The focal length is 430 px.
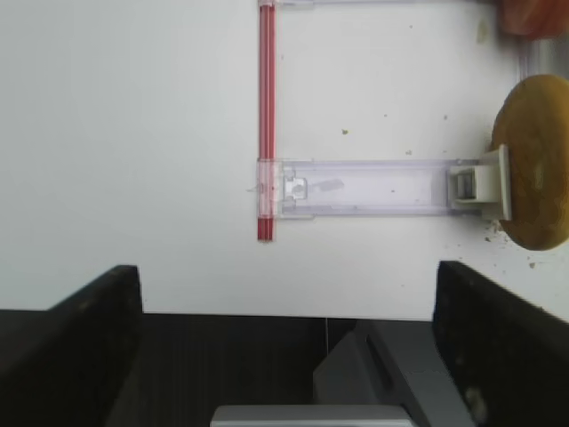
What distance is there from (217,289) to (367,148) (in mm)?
135

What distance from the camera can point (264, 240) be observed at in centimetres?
28.5

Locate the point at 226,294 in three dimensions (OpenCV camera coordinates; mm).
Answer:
(-39, 66, 284)

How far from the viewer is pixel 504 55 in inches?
11.06

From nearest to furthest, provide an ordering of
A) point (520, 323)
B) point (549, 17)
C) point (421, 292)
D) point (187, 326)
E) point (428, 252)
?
point (520, 323) < point (421, 292) < point (549, 17) < point (428, 252) < point (187, 326)

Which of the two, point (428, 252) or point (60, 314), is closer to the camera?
point (60, 314)

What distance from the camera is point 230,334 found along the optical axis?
78.6 centimetres

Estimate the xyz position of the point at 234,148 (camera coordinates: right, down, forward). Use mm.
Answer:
(-34, -30, 289)

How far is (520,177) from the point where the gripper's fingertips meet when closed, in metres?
0.158

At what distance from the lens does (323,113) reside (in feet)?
0.940

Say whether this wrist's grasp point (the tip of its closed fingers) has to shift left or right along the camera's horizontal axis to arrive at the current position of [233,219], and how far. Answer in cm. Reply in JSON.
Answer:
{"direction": "left", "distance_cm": 3.5}

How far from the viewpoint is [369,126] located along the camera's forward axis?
28.4 cm

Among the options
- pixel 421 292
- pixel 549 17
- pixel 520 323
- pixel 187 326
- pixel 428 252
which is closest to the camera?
pixel 520 323

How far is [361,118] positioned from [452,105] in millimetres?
58

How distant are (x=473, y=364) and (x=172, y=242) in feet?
0.757

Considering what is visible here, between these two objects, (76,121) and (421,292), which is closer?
(421,292)

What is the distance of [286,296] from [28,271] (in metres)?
0.173

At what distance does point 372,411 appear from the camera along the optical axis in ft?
0.858

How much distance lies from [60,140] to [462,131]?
0.265 m

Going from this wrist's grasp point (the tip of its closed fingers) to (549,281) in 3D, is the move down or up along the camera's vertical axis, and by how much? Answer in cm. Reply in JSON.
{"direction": "down", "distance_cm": 2.7}

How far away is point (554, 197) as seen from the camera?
7.73 inches

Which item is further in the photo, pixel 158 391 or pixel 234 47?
pixel 158 391

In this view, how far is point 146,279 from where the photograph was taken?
105 mm

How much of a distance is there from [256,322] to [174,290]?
1.738ft

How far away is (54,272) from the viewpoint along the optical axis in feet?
0.958

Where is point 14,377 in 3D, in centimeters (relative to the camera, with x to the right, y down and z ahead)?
(-4.0, 2.8, 6.5)

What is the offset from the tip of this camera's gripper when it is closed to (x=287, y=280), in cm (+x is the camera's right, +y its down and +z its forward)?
(0.0, 2.9, 16.2)
